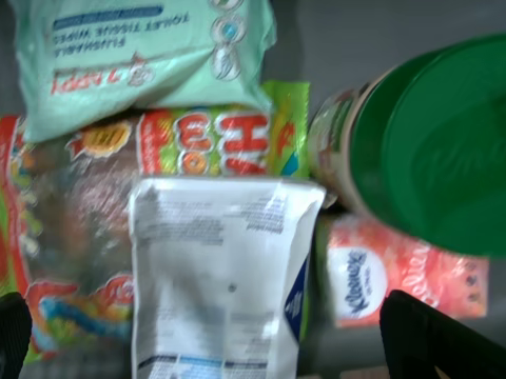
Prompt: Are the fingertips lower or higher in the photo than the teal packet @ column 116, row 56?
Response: The fingertips are lower in the photo.

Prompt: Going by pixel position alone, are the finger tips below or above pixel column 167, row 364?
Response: The finger tips appear above pixel column 167, row 364 in the photo.

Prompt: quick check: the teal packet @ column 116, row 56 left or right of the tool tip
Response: Looks like left.

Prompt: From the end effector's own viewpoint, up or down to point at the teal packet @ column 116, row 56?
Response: Up, as the camera sees it.

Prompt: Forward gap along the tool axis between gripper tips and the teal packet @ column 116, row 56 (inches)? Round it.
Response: Around 3 inches to go.

